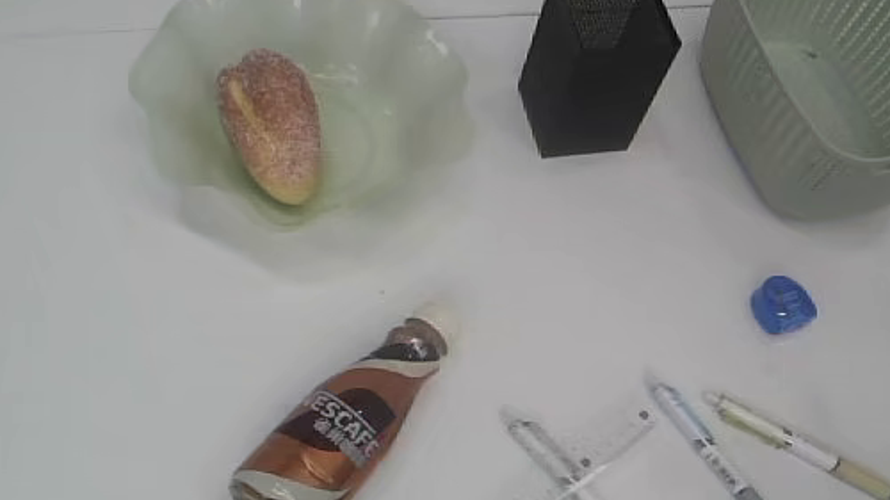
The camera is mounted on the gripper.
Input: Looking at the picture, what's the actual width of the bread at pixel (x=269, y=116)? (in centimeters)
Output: It's about 5.5 centimeters across.
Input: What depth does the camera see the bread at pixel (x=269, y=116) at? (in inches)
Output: Maybe 21.7 inches.
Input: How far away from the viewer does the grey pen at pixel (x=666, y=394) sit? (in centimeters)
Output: I'd say 57.4 centimeters.
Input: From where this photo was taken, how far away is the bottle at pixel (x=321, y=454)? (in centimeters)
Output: Roughly 46.3 centimeters.
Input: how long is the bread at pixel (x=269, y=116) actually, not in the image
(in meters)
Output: Maybe 0.097 meters.
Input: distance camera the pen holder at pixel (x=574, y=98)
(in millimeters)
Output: The pen holder at pixel (x=574, y=98) sits about 597 millimeters away.
